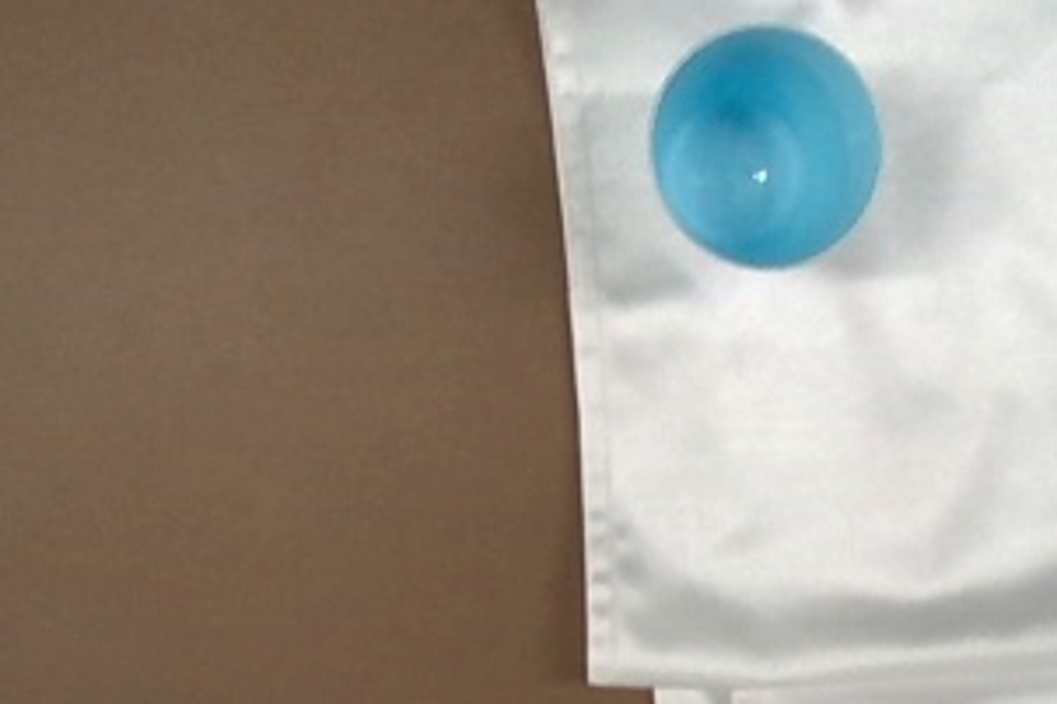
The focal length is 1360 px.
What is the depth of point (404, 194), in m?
0.517
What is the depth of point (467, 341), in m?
0.526
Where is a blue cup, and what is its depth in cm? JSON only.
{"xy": [768, 124], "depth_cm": 42.1}
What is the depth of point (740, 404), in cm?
52.5
